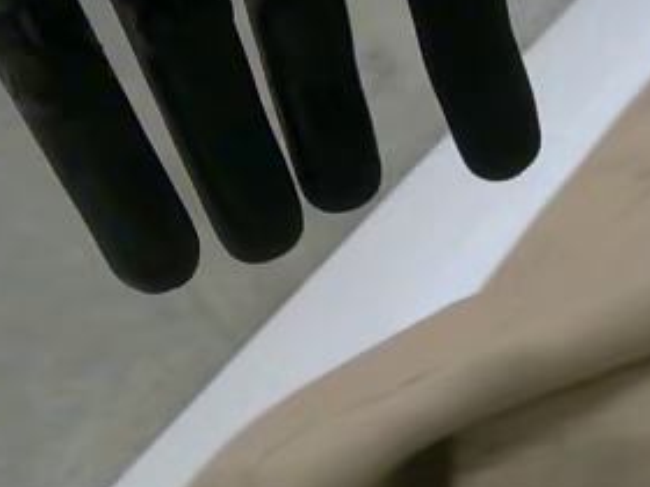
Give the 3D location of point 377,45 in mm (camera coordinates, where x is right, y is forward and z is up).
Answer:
(39, 672, 142)

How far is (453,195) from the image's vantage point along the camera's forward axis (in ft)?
1.779

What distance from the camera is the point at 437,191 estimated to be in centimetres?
57.7

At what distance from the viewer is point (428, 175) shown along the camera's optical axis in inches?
24.77

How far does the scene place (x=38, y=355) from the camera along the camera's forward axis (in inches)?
21.07

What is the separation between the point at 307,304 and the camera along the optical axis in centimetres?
56.8

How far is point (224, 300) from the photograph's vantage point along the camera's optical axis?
1.944ft

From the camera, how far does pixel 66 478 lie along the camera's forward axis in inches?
20.97

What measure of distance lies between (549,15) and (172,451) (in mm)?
475

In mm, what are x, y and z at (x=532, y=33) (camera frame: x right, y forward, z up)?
(170, 746, 171)

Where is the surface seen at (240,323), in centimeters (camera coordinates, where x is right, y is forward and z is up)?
(-5.4, 59.5, -5.2)

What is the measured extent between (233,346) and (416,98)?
234 millimetres

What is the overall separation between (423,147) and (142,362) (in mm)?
262

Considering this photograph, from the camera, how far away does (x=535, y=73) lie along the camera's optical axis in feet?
2.158

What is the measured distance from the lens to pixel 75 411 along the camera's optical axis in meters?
0.541
